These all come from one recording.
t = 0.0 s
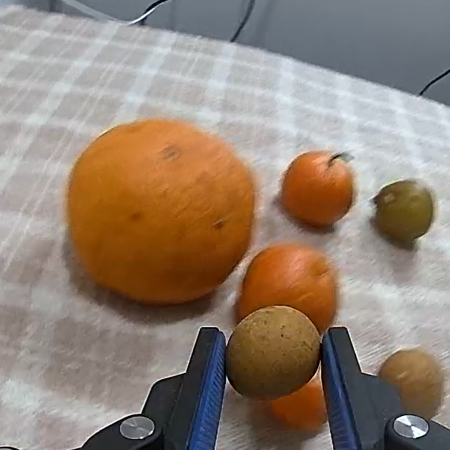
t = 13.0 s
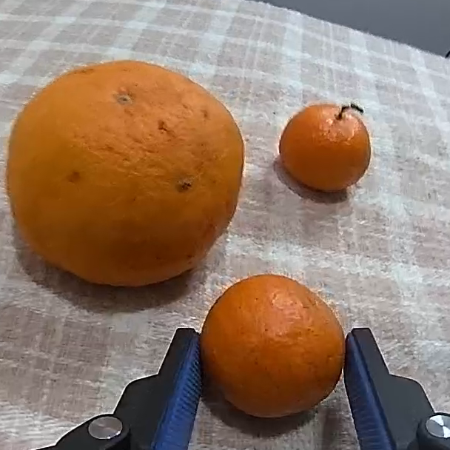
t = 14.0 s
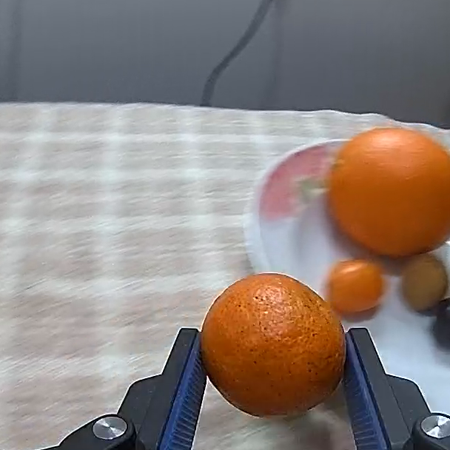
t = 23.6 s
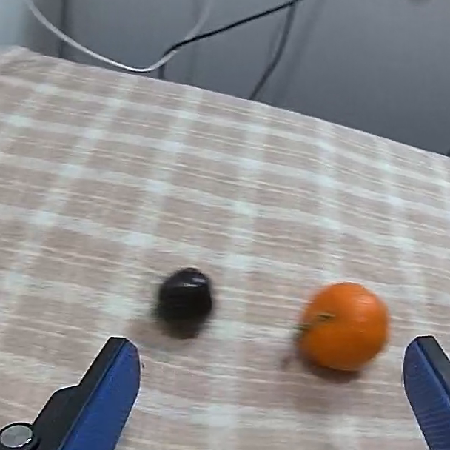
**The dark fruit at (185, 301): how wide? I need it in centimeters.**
2.3 cm.

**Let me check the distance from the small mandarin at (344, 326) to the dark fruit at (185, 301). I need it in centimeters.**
6.4 cm.

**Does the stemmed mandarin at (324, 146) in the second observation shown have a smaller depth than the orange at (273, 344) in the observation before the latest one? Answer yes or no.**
No.

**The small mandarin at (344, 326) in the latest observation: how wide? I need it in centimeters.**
3.8 cm.

